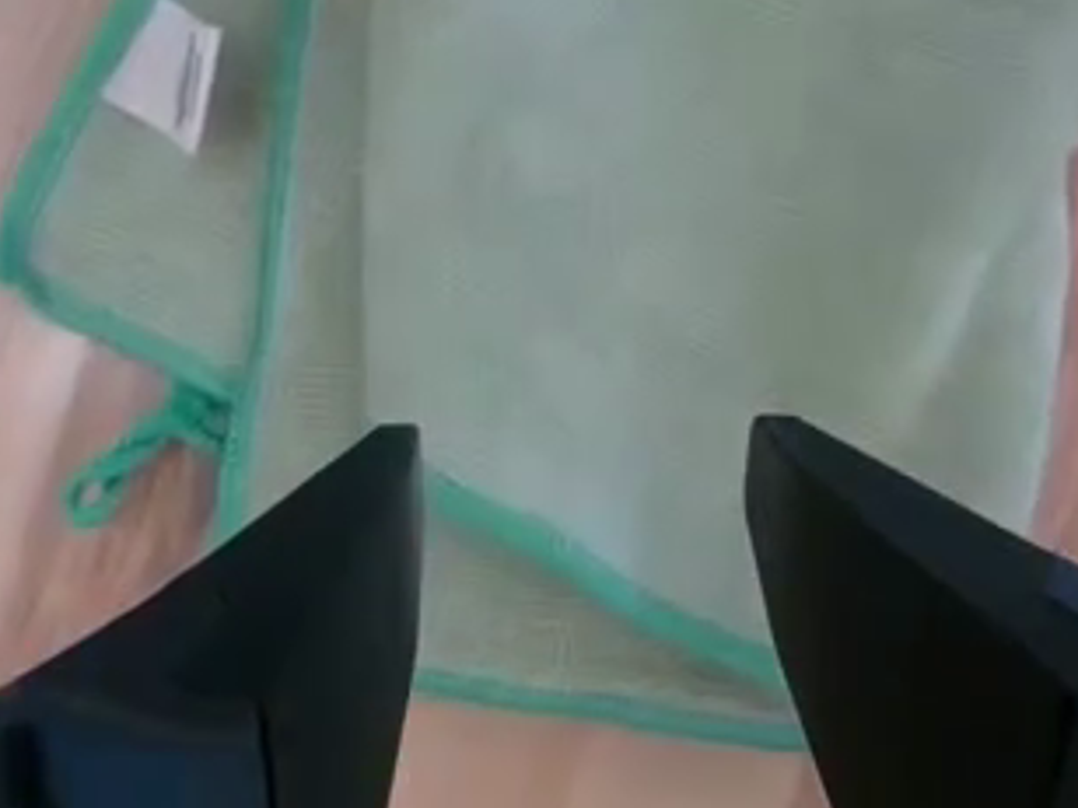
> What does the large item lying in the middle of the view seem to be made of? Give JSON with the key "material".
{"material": "thin mesh fabric"}
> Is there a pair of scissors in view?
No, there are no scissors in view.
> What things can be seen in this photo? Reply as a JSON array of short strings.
["pale green mesh fabric item with green trim", "white tag", "green loop", "two dark gripper fingers", "pinkish-brown surface"]
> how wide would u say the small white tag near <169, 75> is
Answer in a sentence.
A grasp on the small white tag near <169, 75> requires a jaw opening of about 0.021 m.
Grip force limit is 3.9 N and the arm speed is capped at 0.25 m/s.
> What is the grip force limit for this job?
3.9 N
